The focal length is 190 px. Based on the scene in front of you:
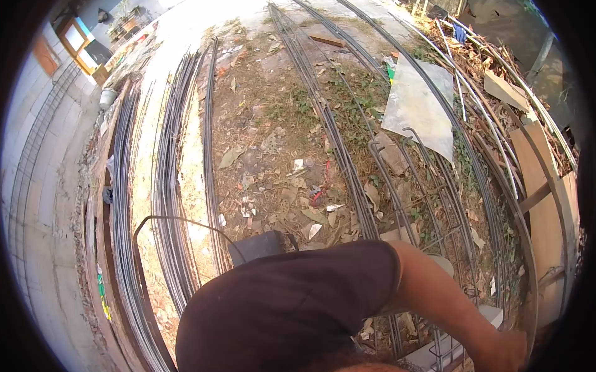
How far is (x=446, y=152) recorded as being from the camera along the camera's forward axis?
747 mm

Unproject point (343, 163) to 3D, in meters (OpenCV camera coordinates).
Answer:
(0.198, -0.098, 0.822)

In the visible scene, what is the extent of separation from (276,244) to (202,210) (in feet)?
1.50

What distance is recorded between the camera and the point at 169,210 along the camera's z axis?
858 mm

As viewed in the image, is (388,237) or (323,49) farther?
(323,49)

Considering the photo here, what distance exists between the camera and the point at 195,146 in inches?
39.56

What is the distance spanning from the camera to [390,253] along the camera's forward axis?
231mm

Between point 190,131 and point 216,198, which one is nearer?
point 216,198

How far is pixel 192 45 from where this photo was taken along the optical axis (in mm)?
1434

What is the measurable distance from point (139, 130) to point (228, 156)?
1016mm

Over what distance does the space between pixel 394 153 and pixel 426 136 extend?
219 millimetres

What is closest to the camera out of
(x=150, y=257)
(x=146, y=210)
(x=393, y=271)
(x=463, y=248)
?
(x=393, y=271)

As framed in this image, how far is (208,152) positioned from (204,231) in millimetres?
409

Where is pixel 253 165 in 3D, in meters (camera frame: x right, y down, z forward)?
(-0.208, -0.095, 0.894)

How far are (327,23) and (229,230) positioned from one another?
5.633ft

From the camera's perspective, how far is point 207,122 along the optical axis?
3.310 feet

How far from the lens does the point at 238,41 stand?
1.23m

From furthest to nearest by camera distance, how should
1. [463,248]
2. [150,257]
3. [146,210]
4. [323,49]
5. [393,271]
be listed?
[323,49] → [146,210] → [150,257] → [463,248] → [393,271]

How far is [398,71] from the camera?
0.92 m

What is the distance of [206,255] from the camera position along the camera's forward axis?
81.3 centimetres

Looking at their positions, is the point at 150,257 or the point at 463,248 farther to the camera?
the point at 150,257

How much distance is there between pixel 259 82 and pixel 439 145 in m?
1.06

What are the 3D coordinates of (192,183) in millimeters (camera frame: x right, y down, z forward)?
(-570, -13, 934)
